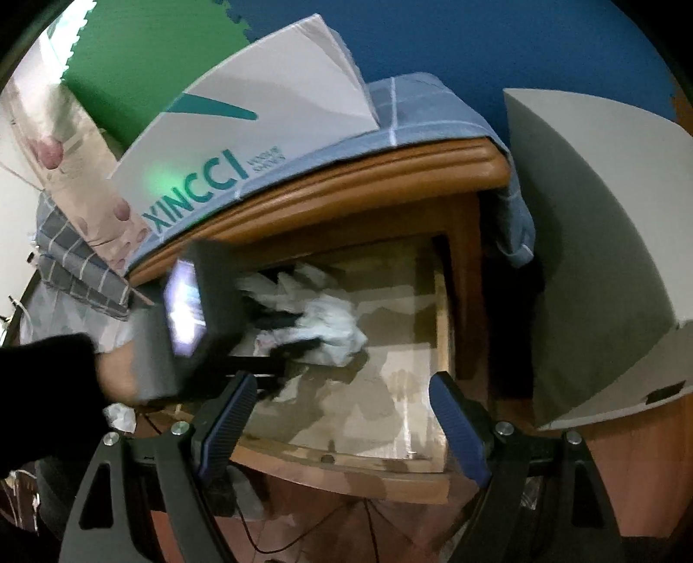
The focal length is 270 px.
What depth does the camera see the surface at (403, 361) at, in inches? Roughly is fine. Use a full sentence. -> The distance from the camera to the surface at (403, 361) is 12 in.
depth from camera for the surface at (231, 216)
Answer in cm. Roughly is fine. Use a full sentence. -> The estimated depth of the surface at (231, 216) from the camera is 20 cm.
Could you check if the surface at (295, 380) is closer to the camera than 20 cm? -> No.
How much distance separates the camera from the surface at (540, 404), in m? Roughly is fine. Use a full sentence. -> The estimated depth of the surface at (540, 404) from the camera is 0.30 m.
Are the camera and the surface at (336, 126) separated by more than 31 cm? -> No.
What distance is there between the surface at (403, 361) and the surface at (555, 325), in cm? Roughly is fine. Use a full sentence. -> The Euclidean distance from the surface at (403, 361) to the surface at (555, 325) measures 21 cm.
